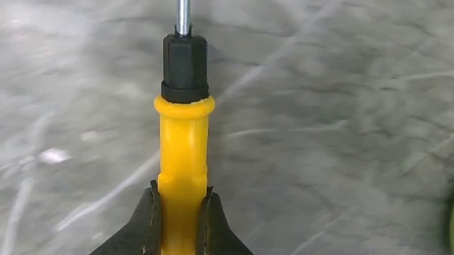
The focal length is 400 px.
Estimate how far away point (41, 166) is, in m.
0.147
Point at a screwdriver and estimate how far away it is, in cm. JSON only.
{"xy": [184, 104], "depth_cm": 12.1}
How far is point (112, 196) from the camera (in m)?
0.156
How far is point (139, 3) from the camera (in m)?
0.127
